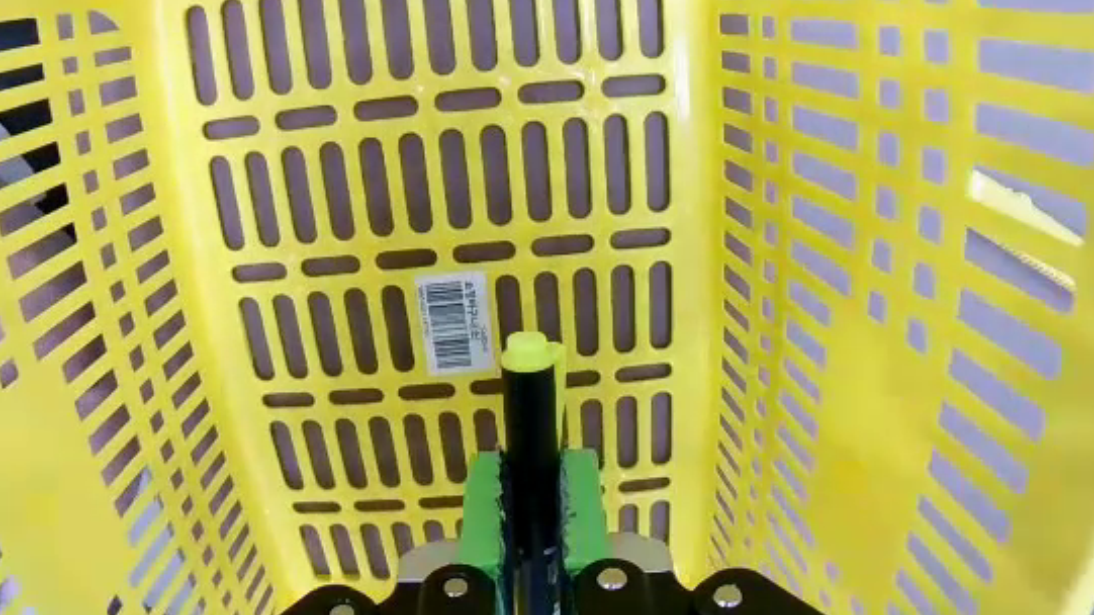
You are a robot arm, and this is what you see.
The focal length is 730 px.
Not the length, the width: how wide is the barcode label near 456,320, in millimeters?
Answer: About 24 millimeters, judging by the image.
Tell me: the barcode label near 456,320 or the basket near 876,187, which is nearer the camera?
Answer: The basket is in front.
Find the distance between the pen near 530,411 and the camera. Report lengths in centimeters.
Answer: About 14.1 centimeters from the camera.
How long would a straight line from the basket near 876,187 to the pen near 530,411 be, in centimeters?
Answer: Roughly 9.0 centimeters in a straight line.
